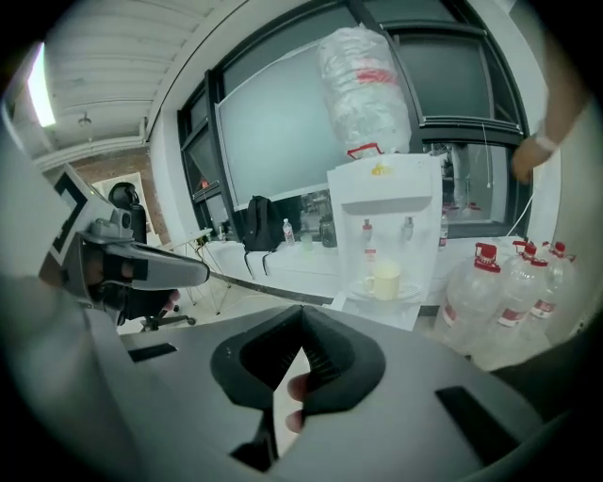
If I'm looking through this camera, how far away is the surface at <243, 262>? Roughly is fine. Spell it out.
One hundred twenty-one centimetres

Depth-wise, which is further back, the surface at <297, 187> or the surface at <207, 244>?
The surface at <207, 244>

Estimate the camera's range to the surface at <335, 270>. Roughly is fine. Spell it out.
Eighty-two centimetres

